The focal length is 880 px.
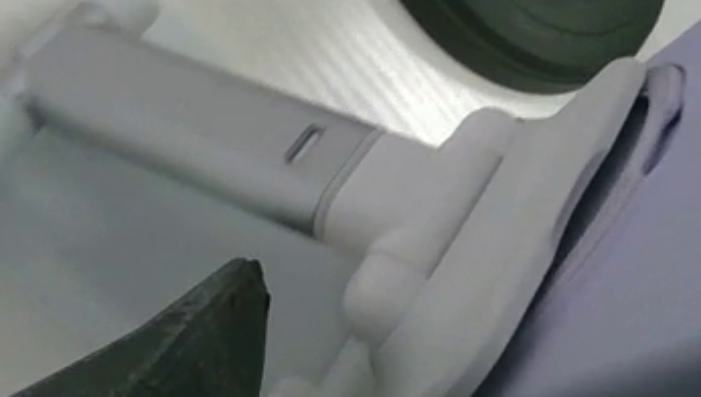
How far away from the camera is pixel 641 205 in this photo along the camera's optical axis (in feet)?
0.33

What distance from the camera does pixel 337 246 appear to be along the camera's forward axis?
131 millimetres

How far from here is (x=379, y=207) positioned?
0.13 metres

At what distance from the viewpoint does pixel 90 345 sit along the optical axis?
174mm

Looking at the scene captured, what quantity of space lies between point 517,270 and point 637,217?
0.052 ft

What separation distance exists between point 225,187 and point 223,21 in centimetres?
7.2

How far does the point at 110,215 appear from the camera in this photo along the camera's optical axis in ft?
0.59

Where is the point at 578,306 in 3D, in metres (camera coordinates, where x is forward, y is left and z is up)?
(0.097, -0.026, -0.012)

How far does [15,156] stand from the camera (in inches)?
6.77

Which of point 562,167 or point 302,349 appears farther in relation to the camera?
point 302,349

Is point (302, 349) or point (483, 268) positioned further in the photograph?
point (302, 349)

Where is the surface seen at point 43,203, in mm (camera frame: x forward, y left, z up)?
(174, 58, -1)

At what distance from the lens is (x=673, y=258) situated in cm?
8.6

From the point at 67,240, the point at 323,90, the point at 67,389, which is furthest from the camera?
the point at 323,90

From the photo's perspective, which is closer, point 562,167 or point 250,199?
point 562,167

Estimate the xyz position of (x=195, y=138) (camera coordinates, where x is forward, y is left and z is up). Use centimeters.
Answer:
(14.4, 2.5, 1.0)

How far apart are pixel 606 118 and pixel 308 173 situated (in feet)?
0.15

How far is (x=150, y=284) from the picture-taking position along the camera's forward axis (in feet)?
0.60

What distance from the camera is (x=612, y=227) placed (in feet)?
0.34

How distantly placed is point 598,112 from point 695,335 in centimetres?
4.8

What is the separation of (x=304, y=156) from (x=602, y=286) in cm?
5.7

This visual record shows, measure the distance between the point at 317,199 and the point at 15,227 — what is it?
70mm

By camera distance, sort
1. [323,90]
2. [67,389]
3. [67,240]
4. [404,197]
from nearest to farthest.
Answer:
[67,389] → [404,197] → [67,240] → [323,90]
